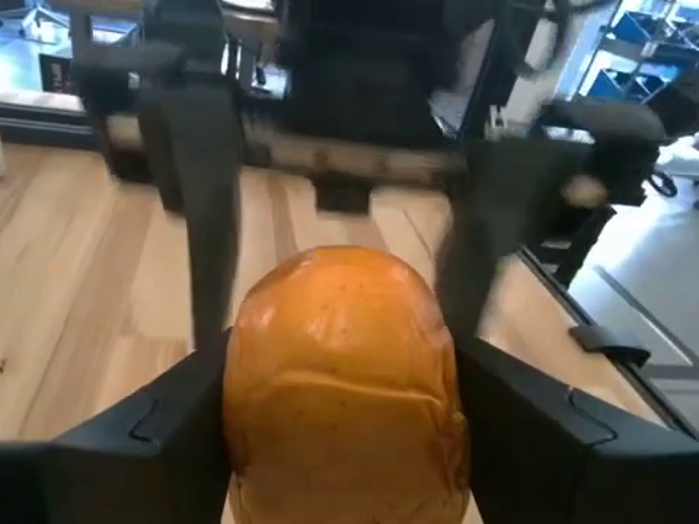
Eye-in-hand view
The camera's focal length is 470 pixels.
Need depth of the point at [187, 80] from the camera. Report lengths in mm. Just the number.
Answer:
142
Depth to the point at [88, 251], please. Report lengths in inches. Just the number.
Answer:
13.9
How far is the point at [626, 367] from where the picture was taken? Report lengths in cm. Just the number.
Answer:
37.8
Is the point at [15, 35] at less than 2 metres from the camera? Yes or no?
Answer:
No
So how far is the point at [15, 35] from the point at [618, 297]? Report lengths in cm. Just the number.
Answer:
412.9
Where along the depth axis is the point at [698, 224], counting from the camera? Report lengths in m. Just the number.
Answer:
3.283
